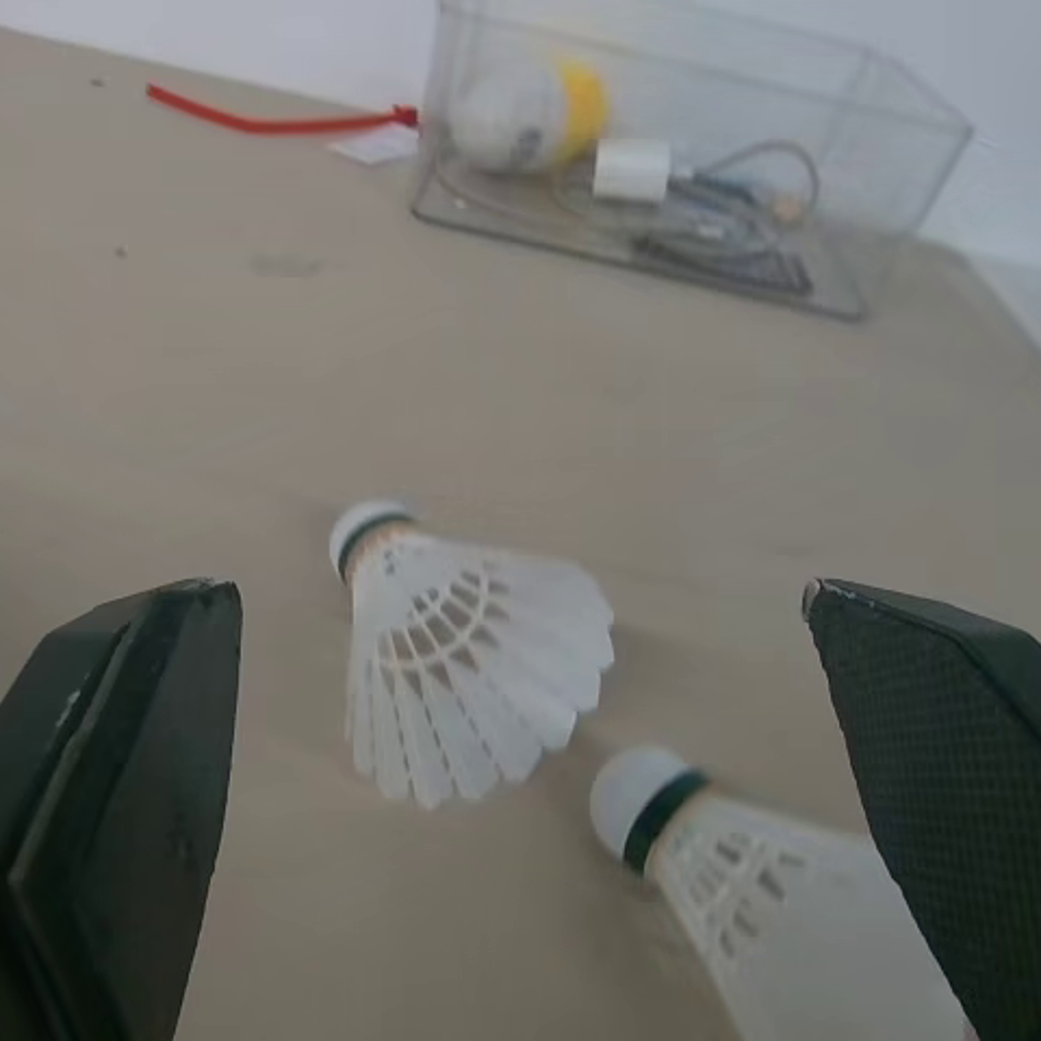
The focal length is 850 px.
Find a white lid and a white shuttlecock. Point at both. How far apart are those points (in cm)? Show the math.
White lid: pixel (636, 775), depth ≈ 18.9 cm
White shuttlecock: pixel (480, 651), depth ≈ 21.1 cm
Gap across the image ≈ 4.2 cm
Depth gap = 21.1 − 18.9 = 2.2 cm
Distance = √(gap across the image² + depth gap²) = √(4.2² + 2.2²) = 4.7 cm
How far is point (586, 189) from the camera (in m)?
0.496
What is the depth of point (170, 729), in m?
0.072
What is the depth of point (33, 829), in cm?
5.6
